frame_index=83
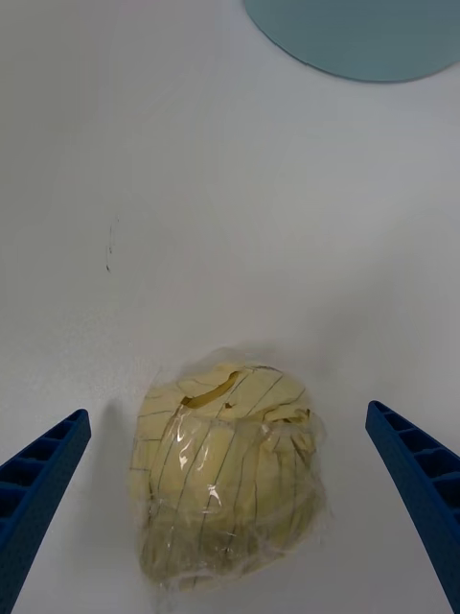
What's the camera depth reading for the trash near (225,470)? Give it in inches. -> 3.8 inches
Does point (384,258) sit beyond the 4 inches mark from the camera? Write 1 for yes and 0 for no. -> 1
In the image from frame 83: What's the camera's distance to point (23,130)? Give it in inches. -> 7.0 inches
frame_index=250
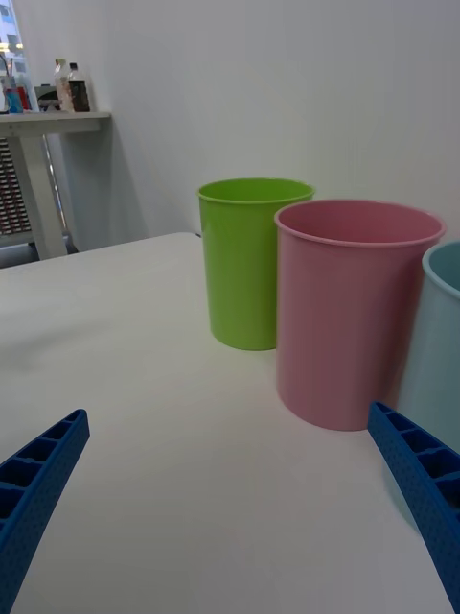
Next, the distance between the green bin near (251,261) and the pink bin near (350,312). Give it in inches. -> 7.0 inches
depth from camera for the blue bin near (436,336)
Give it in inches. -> 10.0 inches
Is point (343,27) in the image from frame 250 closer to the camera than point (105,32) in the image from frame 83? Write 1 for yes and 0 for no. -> 0
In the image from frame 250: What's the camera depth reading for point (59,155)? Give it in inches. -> 102.6 inches
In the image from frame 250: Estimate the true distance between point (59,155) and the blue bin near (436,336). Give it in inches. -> 114.2 inches
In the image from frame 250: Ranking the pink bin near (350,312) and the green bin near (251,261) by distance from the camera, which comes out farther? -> the green bin
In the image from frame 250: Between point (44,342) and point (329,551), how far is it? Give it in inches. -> 19.5 inches
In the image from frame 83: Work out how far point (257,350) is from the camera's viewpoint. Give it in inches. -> 6.4 inches
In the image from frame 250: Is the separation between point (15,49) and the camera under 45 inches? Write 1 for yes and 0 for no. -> 0
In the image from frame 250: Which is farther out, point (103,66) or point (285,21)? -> point (103,66)
